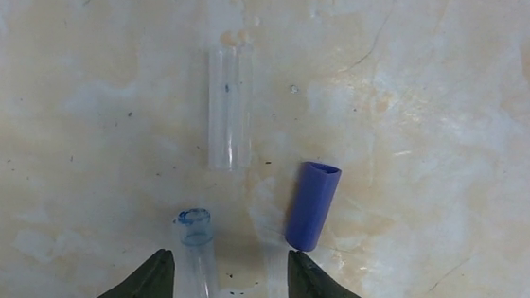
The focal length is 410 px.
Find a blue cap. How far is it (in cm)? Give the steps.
Position in the image: (319, 178)
Opposite edges: (293, 200), (327, 212)
Span in the image = √((327 − 293)² + (212 − 200)²) = 36 px
Physical span ≈ 1.2 cm
Depth = focal length × physical span / span in the image = 410 × 1.2 / 36 = 13.7 cm
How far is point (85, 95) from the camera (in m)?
0.142
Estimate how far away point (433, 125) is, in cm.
13.5
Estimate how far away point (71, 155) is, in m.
0.151
